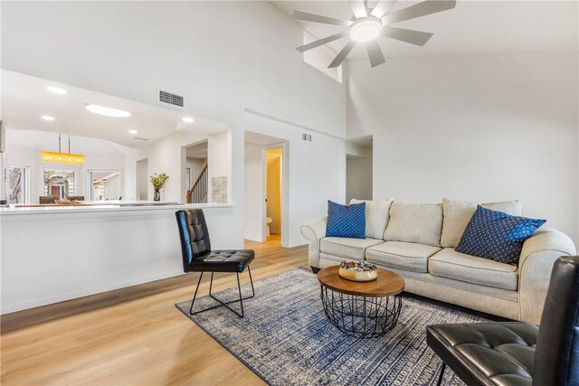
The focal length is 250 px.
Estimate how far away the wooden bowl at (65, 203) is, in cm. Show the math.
Edge pixels: (55, 202), (76, 202)
Physical size ≈ 39.2 cm
Size in the image = 76 − 55 = 21 px
Depth = focal length × physical size ÷ size in the image = 250 × 39.2 ÷ 21 = 466.7 cm
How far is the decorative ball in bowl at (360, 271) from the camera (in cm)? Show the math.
Edge pixels: (338, 271), (377, 272)
Physical size ≈ 30.6 cm
Size in the image = √((377 − 338)² + (272 − 271)²) = 39 px
Depth = focal length × physical size ÷ size in the image = 250 × 30.6 ÷ 39 = 196.2 cm
